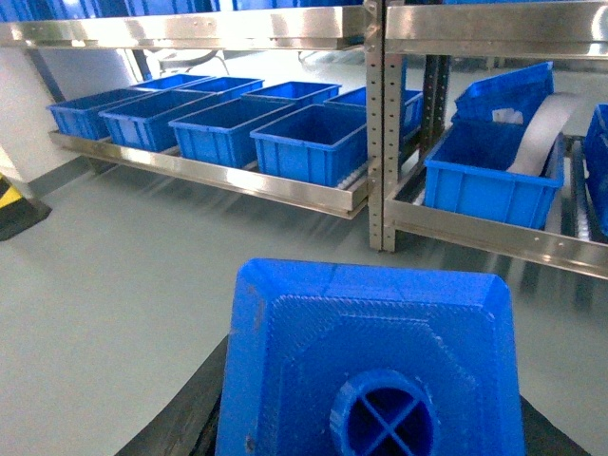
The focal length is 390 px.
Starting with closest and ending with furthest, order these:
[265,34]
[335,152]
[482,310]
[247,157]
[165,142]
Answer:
1. [482,310]
2. [265,34]
3. [335,152]
4. [247,157]
5. [165,142]

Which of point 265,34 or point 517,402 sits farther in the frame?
point 265,34

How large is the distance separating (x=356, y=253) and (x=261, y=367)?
1.574 m

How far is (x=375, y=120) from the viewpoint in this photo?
3.998 ft

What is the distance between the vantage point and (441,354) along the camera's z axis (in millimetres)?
63

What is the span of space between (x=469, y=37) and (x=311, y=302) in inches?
38.45

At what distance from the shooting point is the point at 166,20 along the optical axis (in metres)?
1.245

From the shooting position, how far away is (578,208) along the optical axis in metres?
1.197

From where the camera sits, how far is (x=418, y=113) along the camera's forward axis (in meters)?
1.911

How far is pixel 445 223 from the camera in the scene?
1.177 m

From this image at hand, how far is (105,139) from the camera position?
1992mm

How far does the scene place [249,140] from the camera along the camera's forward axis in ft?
5.176

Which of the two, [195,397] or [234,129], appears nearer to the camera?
[195,397]

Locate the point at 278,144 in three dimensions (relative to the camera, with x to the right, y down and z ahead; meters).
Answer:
(-0.123, -0.338, 1.397)

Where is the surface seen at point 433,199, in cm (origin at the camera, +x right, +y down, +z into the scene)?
(37.1, -11.7, 117.1)

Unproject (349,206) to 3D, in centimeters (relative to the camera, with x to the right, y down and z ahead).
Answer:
(12.6, -10.6, 132.6)

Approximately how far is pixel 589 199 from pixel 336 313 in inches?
62.37

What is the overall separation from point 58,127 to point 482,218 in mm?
2463

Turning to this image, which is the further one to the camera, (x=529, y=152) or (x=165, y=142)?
(x=165, y=142)

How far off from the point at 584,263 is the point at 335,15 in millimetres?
932

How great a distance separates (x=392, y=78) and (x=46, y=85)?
2075 mm

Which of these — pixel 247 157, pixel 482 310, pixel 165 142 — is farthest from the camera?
pixel 165 142

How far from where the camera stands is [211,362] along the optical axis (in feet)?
0.245
